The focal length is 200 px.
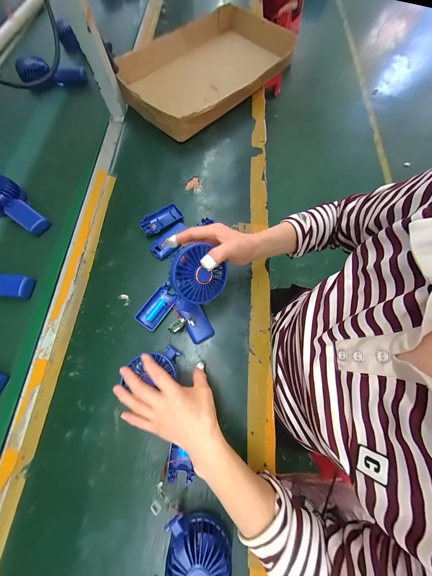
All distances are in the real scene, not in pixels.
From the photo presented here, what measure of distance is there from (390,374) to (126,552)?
17.22 inches

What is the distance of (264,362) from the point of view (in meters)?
0.363

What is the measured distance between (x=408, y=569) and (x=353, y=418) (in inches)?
3.99

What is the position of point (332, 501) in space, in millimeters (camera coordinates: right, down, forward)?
(286, 526, 485)

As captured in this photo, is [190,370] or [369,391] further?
[190,370]

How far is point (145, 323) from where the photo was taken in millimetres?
372

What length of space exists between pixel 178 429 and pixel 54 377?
0.836 ft

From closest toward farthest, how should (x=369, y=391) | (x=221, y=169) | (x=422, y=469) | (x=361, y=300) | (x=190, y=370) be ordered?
(x=422, y=469)
(x=369, y=391)
(x=361, y=300)
(x=190, y=370)
(x=221, y=169)

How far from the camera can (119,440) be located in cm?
32.2

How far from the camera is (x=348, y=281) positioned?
0.884 feet

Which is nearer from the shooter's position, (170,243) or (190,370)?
(170,243)

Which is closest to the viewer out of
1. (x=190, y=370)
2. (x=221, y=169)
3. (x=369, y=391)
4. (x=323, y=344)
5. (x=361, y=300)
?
(x=369, y=391)

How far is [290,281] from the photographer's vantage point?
4.178 ft

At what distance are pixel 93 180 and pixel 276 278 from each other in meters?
1.062

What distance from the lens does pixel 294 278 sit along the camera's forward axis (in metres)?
1.269

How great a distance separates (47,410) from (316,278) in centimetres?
132.6

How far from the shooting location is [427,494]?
152 millimetres

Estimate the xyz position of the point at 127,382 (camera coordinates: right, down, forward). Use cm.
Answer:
(-12.5, 13.3, 27.9)

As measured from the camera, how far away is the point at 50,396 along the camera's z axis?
0.336 m

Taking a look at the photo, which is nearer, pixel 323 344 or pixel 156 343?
pixel 323 344

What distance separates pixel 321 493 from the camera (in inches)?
19.99

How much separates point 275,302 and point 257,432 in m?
0.355

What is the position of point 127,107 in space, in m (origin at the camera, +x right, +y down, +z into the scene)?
(-0.263, -0.540, 0.589)
